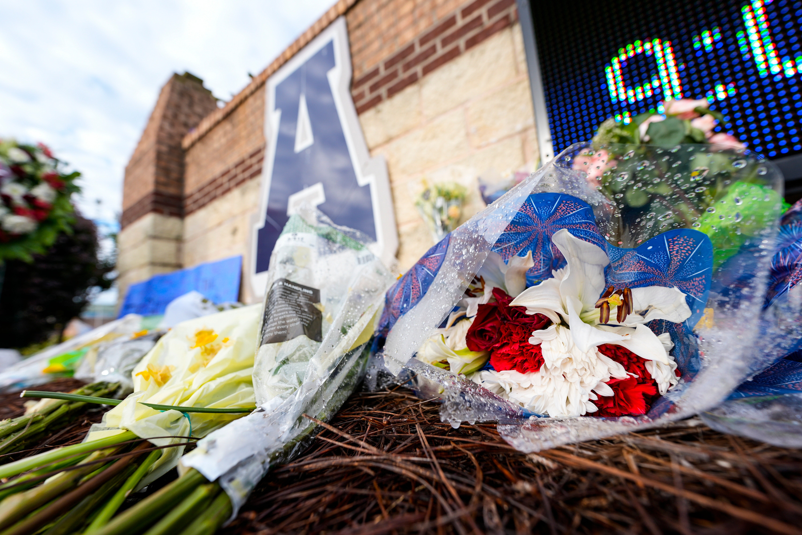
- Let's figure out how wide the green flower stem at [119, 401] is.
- 0.2 in
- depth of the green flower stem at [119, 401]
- 14.3 in
